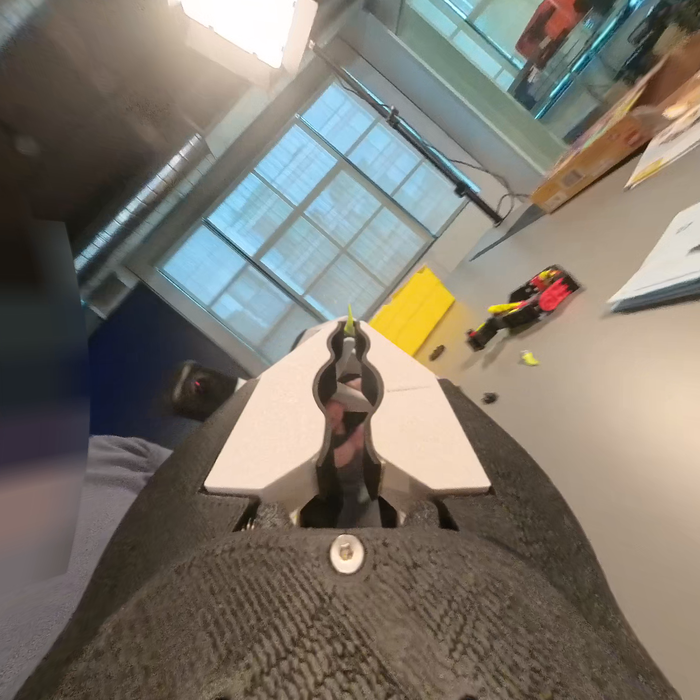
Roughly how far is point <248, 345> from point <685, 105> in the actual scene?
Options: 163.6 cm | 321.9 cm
321.9 cm
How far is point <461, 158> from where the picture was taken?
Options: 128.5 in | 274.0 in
128.5 in
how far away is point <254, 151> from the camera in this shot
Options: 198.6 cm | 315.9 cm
315.9 cm
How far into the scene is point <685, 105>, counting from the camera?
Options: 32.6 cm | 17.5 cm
32.6 cm
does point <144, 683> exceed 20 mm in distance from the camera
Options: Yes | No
Yes
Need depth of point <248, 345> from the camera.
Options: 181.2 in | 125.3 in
125.3 in
